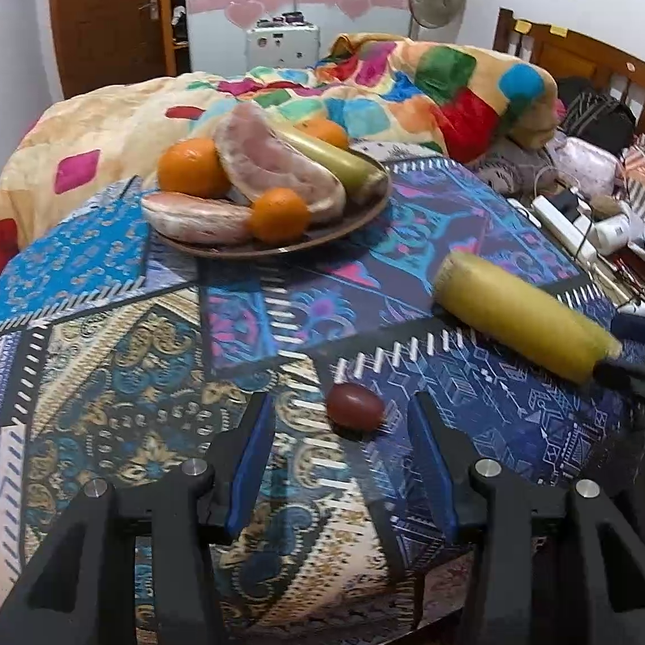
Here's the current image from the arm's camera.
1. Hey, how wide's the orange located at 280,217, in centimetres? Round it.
4 centimetres
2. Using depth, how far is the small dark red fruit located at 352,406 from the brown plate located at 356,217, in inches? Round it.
5 inches
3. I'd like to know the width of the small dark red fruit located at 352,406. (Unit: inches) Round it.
1 inch
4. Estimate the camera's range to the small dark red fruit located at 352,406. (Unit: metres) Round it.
0.14 metres
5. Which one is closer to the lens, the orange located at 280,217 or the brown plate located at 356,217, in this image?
The orange
